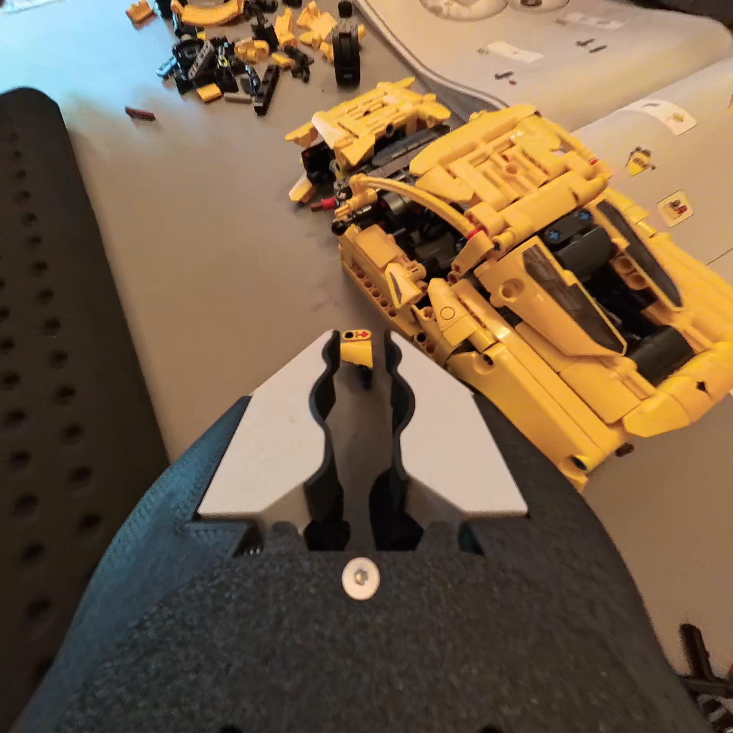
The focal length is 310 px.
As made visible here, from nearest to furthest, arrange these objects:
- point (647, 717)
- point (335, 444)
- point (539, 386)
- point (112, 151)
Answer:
point (647, 717) → point (539, 386) → point (335, 444) → point (112, 151)

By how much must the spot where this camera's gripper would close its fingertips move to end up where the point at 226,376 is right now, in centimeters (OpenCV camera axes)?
(-7.8, 2.1, 2.1)

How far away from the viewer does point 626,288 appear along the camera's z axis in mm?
128

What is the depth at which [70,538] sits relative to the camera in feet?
0.42

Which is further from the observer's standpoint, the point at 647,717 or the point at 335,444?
the point at 335,444

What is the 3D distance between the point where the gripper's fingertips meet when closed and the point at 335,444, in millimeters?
58

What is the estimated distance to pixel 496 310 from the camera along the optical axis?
5.17 inches

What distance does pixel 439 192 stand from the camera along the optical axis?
12.6cm

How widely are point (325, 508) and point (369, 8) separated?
0.42m

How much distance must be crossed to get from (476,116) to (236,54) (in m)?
0.25

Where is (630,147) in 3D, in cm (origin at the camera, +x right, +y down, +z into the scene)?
(15.6, -12.9, 18.1)

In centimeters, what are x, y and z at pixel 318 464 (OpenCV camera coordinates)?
(-1.1, 2.3, 7.3)

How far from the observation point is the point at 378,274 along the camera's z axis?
15.4cm

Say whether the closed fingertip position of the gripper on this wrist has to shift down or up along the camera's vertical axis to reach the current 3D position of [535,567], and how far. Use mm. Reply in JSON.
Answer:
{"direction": "down", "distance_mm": 51}

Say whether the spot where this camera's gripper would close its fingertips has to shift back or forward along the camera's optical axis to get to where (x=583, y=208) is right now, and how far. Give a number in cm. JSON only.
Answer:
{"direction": "back", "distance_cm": 3.1}

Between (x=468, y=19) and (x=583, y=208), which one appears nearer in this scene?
(x=583, y=208)

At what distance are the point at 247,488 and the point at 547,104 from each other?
0.29 meters

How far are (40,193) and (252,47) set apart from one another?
0.688 feet

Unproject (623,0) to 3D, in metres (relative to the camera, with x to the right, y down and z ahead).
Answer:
(0.238, -0.340, 0.285)

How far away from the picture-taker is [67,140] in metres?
0.24

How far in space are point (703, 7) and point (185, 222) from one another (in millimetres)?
459

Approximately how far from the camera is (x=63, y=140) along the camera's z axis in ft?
0.76

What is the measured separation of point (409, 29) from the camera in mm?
274

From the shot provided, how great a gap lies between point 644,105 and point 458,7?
0.21 m

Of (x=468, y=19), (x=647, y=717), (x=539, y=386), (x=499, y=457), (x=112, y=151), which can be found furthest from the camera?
(x=468, y=19)

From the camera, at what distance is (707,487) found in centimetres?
14.5

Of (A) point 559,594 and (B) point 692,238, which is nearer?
(A) point 559,594
